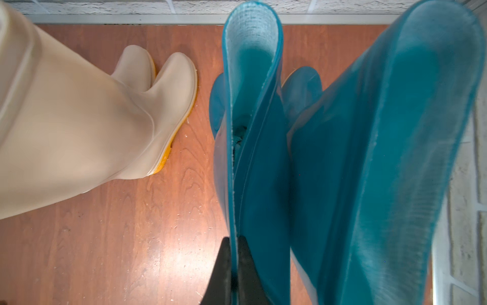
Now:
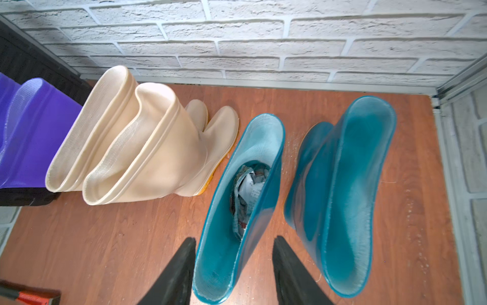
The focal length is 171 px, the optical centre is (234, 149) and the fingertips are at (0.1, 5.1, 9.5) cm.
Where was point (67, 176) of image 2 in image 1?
out of view
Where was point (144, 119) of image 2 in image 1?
out of view
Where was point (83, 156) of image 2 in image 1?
out of view
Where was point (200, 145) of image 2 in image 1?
[133, 109]
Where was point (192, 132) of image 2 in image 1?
[108, 91]
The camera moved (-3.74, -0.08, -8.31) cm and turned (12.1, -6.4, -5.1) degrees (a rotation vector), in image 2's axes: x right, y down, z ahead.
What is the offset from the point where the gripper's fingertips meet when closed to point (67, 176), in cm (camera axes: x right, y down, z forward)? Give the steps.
Same point in image 1: out of view, so can't triangulate
Estimated depth ≈ 21.1 cm
Right of the camera ≈ -20.7 cm
Down from the camera ≈ 3.1 cm
Offset = (right, down, depth) − fingertips = (-20.7, 3.1, 21.1) − (0.1, 5.1, 9.5) = (-20.8, -2.0, 11.6) cm
If I closed now, would that point be between the fingertips? no
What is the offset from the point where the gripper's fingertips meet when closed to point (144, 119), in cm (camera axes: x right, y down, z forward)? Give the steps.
Same point in image 1: out of view, so can't triangulate
Estimated depth ≈ 21.9 cm
Right of the camera ≈ -11.6 cm
Down from the camera ≈ -3.6 cm
Offset = (right, down, depth) − fingertips = (-11.6, -3.6, 21.9) − (0.1, 5.1, 9.5) = (-11.7, -8.7, 12.4) cm
If I closed now, would that point be between the fingertips? no
